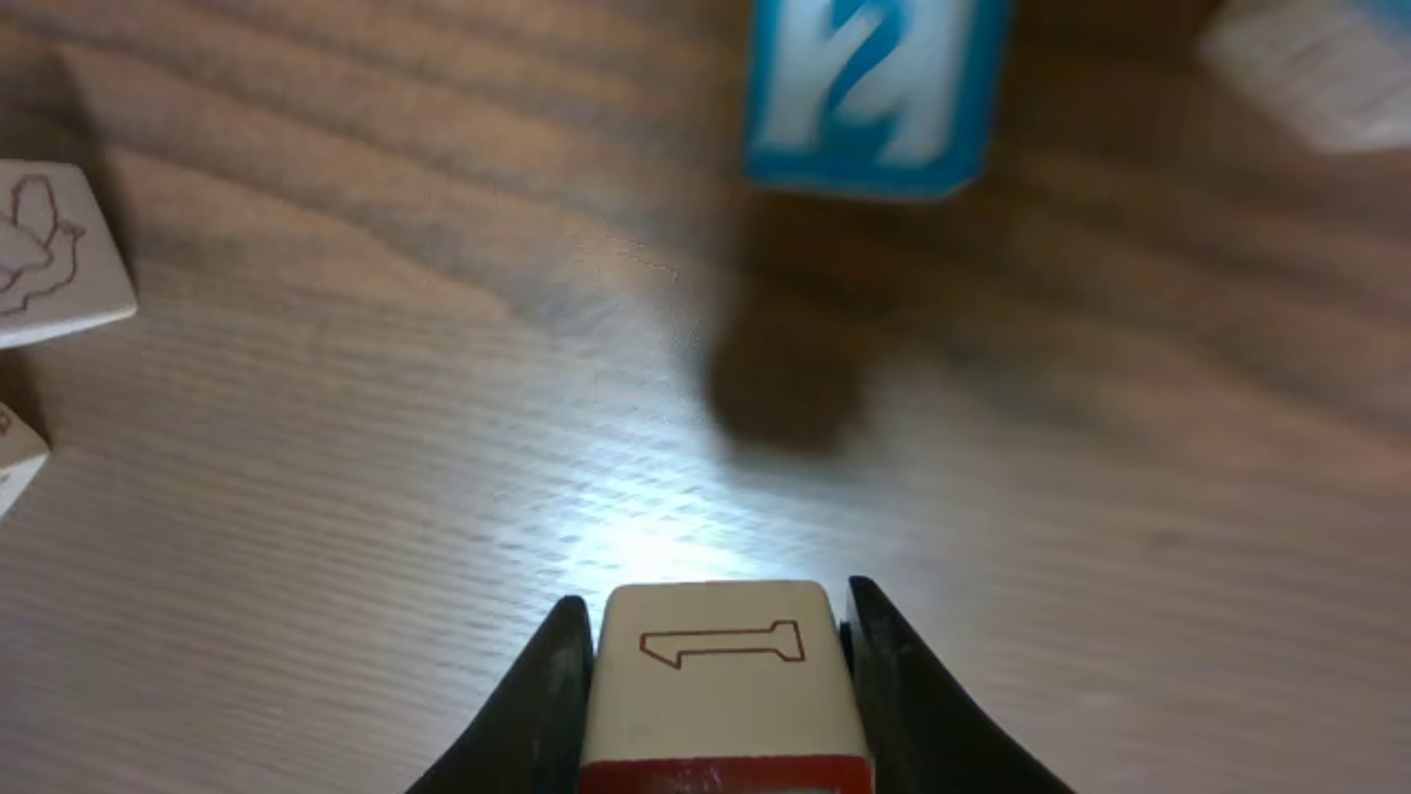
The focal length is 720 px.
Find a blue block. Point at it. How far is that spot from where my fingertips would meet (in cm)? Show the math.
Where the fingertips would meet: at (696, 657), depth ≈ 9.5 cm
Blue block: at (874, 84), depth ≈ 9.1 cm
Ahead = object depth - fingertip depth = 9.1 - 9.5 = -0.4 cm
Right of the fingertips ≈ 2.3 cm
Down from the fingertips ≈ -7.4 cm
Distance = sqrt(ahead^2 + right^2 + down^2) = sqrt((-0.4)^2 + 2.3^2 + (-7.4)^2) = 7.8 cm
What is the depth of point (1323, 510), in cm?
12.6
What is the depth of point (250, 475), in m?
0.151
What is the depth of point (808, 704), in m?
0.077
